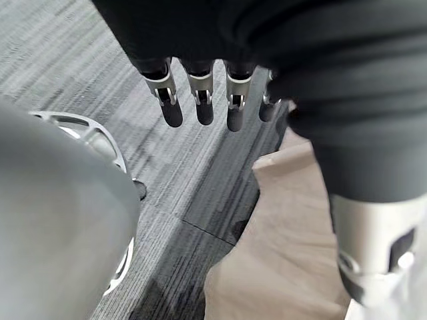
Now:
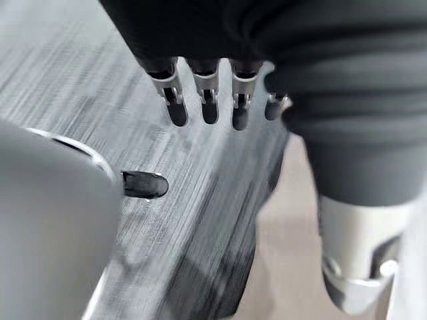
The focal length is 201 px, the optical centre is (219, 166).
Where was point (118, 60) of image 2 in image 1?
hidden
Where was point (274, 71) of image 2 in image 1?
on the gripper
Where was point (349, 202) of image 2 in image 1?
on the gripper
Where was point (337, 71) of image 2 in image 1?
on the gripper
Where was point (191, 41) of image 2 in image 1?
on the gripper
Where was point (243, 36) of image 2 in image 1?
on the gripper
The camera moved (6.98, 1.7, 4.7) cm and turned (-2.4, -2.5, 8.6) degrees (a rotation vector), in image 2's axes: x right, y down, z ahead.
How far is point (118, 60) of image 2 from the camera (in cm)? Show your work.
In image 1: hidden, so can't triangulate
Depth: about 65.2 cm
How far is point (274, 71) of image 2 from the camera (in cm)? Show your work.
In image 1: it moves with the camera, so can't triangulate
Depth: about 6.2 cm
